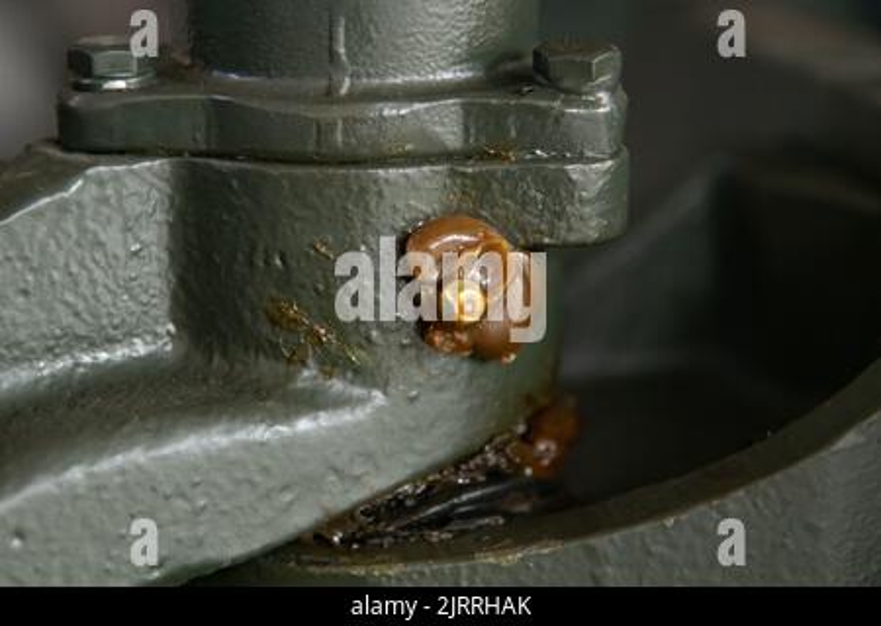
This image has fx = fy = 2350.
| depth at the bolt at (578, 65) | 0.379 metres |
